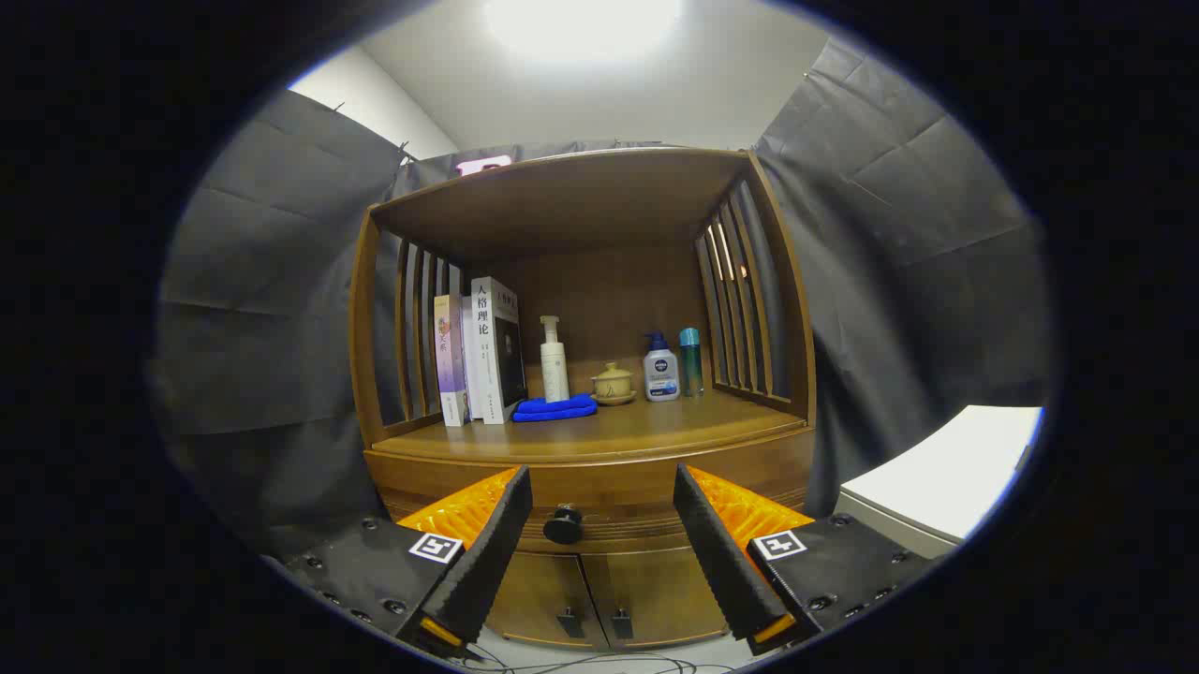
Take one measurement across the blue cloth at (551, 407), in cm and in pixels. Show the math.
Real size ≈ 12.9 cm
Edges: (515, 411), (597, 404)
Size in pixels = √((597 − 515)² + (411 − 404)²) = 82 px
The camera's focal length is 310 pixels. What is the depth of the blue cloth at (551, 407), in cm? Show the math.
Distance = focal length × real size ÷ size in pixels = 310 × 12.9 ÷ 82 = 48.8 cm
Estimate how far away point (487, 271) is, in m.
0.642
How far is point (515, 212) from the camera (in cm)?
41.5
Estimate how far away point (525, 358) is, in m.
0.630
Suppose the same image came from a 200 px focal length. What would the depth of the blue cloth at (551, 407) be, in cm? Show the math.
Distance = focal length × real size ÷ size in pixels = 200 × 12.9 ÷ 82 = 31.5 cm
